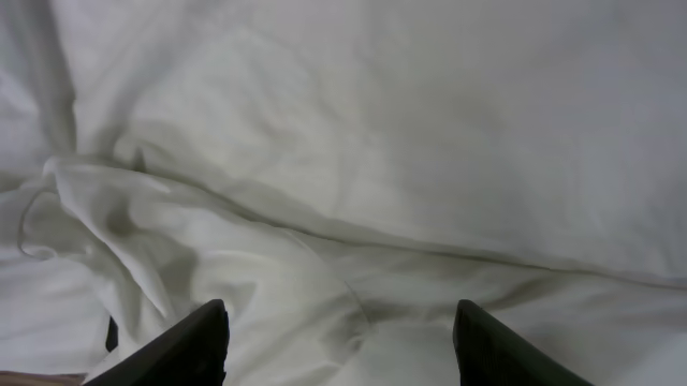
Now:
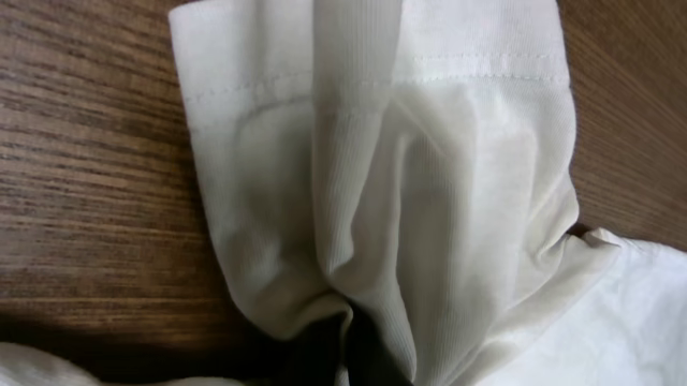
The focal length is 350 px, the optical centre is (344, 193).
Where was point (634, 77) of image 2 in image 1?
out of view
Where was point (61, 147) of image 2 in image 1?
out of view
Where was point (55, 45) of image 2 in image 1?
out of view
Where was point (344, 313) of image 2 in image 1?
on the gripper
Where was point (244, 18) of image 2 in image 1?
out of view
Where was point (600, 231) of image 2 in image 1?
out of view
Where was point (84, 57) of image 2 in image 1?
out of view
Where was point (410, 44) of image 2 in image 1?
out of view
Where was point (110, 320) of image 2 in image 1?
out of view
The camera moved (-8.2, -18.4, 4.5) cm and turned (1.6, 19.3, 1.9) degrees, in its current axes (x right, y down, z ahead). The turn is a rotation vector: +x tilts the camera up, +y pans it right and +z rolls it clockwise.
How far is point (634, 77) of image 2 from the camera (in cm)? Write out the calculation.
In image 1: out of view, so can't triangulate
Depth by eye ≈ 15.8 cm
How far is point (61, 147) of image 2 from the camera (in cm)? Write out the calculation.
In image 1: out of view, so can't triangulate
Depth by eye ≈ 6.5 cm
